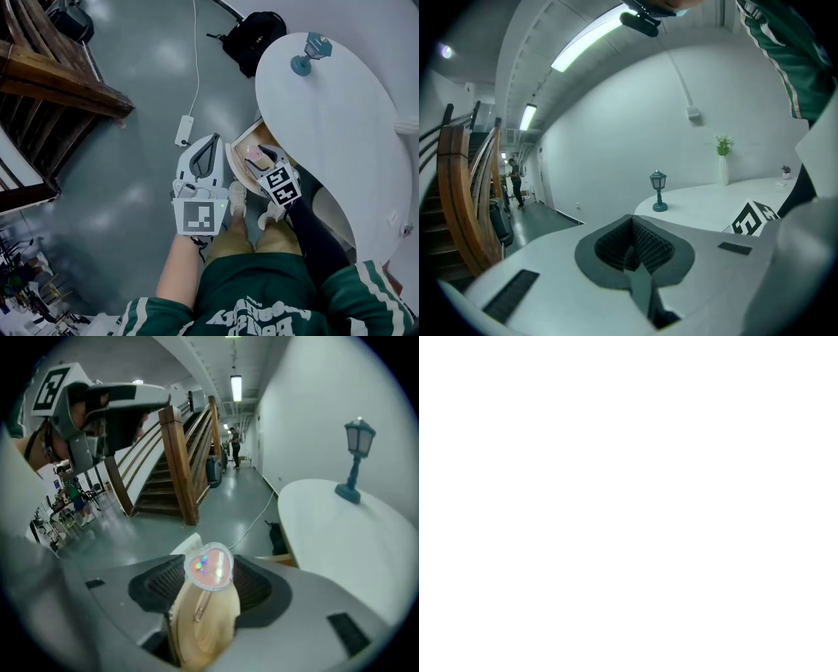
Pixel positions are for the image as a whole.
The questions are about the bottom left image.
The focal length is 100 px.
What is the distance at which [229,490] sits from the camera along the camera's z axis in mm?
2098

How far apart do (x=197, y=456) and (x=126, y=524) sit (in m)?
1.68

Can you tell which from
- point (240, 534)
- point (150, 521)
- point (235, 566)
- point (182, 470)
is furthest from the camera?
point (150, 521)

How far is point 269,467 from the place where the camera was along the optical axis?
1.89 metres

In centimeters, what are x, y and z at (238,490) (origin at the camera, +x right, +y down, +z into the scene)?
(59.9, -32.6, 206.3)

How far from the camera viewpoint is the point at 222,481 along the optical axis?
2.69 m

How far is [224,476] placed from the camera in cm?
303.5

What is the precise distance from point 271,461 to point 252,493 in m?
0.80

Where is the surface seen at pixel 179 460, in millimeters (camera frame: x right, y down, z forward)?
(-288, -423, 853)

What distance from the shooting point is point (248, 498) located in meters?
1.73

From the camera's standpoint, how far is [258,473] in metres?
3.03

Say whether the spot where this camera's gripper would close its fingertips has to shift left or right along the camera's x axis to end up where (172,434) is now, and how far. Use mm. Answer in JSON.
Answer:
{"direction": "left", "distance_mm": 329}

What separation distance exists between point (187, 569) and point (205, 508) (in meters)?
1.51

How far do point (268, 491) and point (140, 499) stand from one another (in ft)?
8.58

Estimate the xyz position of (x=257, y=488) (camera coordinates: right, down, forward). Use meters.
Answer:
(1.022, -0.380, 2.053)

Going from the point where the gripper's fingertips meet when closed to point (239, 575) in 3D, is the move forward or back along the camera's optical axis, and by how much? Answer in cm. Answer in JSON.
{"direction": "back", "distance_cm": 2.5}

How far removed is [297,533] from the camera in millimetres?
86

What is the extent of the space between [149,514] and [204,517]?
1.05 m

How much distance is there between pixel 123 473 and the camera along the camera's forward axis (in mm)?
1455

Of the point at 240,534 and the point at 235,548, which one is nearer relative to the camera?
the point at 235,548

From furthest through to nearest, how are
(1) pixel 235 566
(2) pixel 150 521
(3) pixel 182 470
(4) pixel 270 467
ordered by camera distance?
(4) pixel 270 467 → (2) pixel 150 521 → (3) pixel 182 470 → (1) pixel 235 566

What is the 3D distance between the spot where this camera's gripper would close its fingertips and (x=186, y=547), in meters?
0.08

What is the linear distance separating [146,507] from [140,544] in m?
0.73

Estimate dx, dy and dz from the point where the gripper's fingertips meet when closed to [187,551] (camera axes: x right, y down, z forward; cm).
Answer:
(-3.6, 2.8, 6.0)

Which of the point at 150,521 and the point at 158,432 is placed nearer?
the point at 150,521

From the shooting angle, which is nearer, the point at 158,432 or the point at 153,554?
the point at 153,554

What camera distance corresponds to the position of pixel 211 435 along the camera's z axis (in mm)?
2235
